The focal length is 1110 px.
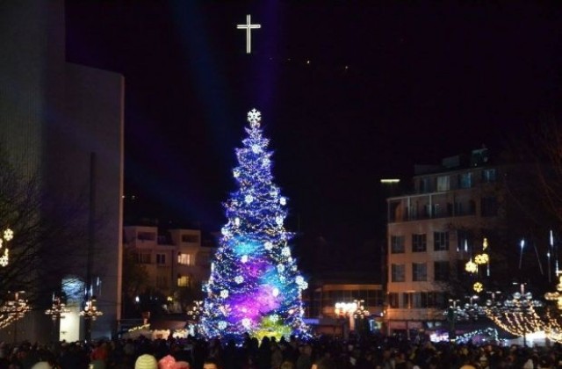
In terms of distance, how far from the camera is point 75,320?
68188mm

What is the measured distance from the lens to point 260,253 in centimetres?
5219

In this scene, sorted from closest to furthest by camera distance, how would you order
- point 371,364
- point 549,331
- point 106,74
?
1. point 371,364
2. point 549,331
3. point 106,74

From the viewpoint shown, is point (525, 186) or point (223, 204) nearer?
point (223, 204)

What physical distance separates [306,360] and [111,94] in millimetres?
52002

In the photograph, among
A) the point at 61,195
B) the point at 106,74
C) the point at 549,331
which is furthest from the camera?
the point at 106,74

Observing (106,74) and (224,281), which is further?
(106,74)

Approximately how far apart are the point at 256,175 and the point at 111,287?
2528cm

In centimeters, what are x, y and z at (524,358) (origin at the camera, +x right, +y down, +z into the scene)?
(658, 470, 3006)

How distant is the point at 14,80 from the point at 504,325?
2965 cm

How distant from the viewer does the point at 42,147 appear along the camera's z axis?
203ft

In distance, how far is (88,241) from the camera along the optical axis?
200ft

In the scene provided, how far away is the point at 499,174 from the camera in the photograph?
78250mm

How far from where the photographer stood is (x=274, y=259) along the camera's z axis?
52.2 meters

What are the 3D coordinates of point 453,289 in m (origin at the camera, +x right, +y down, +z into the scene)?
(11.45, 6.96, 73.88)

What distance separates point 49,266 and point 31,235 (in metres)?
9.54

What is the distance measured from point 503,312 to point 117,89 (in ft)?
116

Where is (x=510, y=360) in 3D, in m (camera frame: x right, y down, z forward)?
(5.71, 4.38, 27.69)

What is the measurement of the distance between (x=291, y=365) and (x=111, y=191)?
6110 centimetres

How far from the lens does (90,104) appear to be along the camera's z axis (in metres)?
72.8

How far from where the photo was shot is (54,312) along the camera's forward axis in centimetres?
5106

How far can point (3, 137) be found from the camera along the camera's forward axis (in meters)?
60.1

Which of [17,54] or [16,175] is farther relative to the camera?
[17,54]
